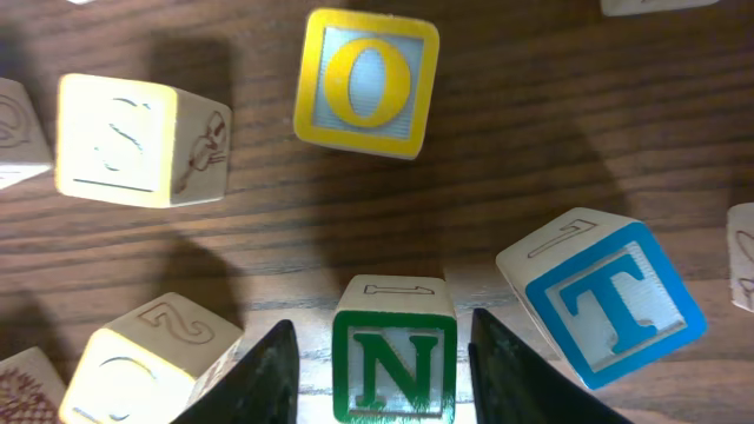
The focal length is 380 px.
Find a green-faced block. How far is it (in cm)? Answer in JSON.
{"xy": [394, 325], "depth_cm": 8.9}
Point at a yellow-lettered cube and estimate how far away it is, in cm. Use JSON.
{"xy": [143, 131], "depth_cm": 9.1}
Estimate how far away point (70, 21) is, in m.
0.122
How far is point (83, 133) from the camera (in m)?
0.093
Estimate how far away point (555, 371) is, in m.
0.065
